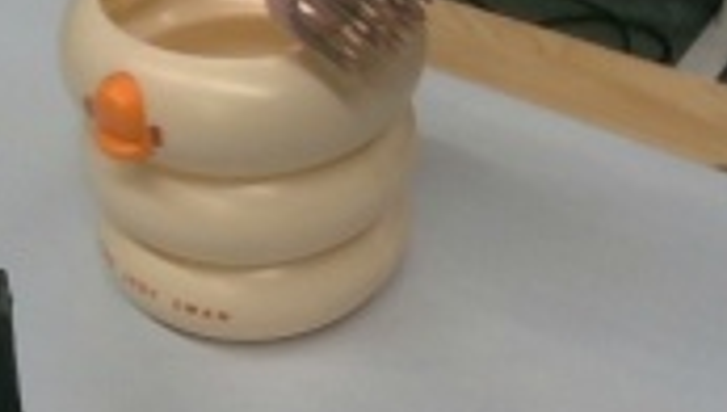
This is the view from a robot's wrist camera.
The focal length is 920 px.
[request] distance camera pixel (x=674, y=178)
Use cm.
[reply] 35.7 centimeters
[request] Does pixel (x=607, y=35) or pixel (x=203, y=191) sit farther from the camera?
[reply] pixel (x=607, y=35)
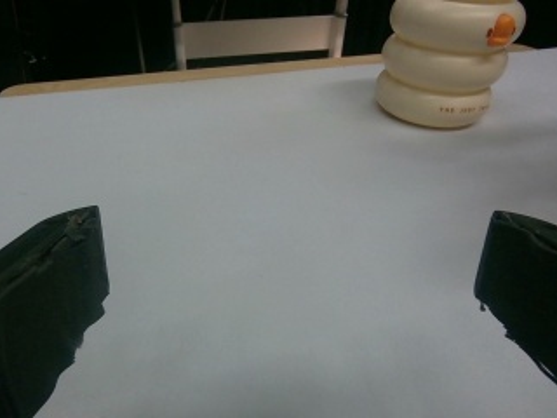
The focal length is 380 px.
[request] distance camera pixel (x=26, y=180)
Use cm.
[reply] 25.0 centimeters
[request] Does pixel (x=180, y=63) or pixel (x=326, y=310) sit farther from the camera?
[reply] pixel (x=180, y=63)
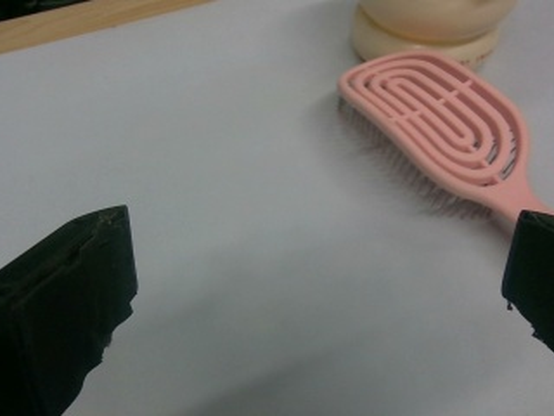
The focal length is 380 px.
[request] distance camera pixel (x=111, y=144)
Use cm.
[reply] 24.8 centimeters
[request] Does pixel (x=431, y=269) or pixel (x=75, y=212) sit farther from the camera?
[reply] pixel (x=75, y=212)
